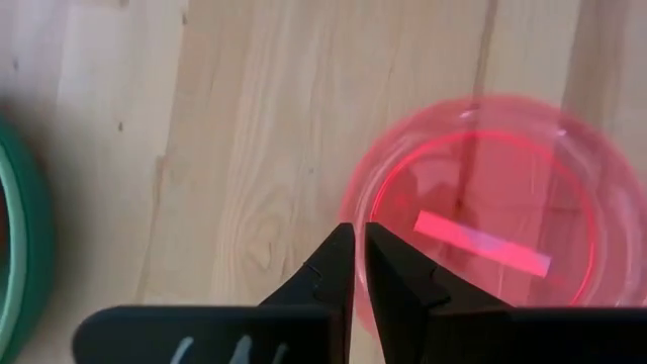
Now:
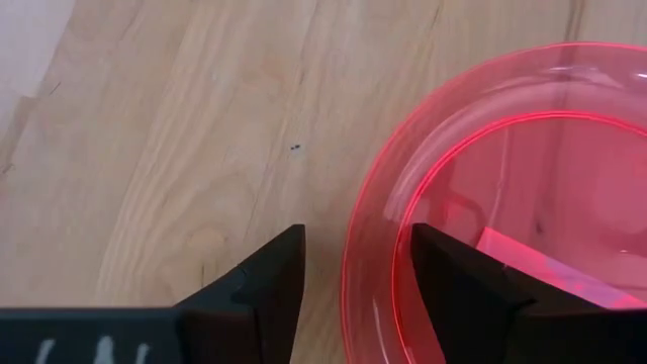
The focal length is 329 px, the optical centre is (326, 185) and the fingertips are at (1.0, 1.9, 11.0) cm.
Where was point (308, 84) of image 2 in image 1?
[315, 129]
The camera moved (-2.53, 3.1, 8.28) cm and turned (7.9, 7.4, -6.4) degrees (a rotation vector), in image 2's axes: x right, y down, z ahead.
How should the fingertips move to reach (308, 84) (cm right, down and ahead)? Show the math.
In image 1: (315, 129)
Lens distortion: small
Without the rotation = (315, 129) rotated by (-7.9, -7.4, 6.4) degrees = (276, 171)
Parallax in y = 171 − 84 = 87 px
Pixels from centre = 171 − 185 = -14 px
Depth = (focal length × move down − pixels from centre × move ahead) ÷ parallax = (329 × 3.1 − (-14) × 8.28) ÷ 87 = (1019.9 − (-115.92)) ÷ 87 = 1135.82 ÷ 87 = 13.1 cm
Right of the camera = (x − centre x) × depth ÷ focal length = (308 − 326) × 13.1 ÷ 329 = -0.7 cm
Down from the camera = (y − centre y) × depth ÷ focal length = (84 − 185) × 13.1 ÷ 329 = -4.0 cm
From the fingertips = (right, down, depth) − fingertips = (-0.7, -4.0, 13.1) − (1.0, 1.9, 11.0) = (-1.7, -5.9, 2.1) cm
Between the fingers? no
